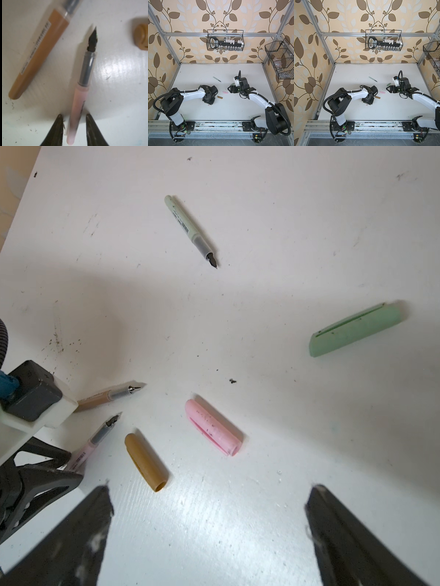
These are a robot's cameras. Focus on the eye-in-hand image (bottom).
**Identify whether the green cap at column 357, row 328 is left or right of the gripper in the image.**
Right for the green cap at column 357, row 328.

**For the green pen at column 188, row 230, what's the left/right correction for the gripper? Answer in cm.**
About 2.1 centimetres left.

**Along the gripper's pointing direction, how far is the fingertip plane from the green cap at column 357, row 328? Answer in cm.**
10.1 centimetres ahead.

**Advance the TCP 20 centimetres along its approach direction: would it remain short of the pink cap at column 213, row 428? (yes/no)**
No.

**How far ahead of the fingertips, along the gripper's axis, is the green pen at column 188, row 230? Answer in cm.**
That'd be 23.6 centimetres.

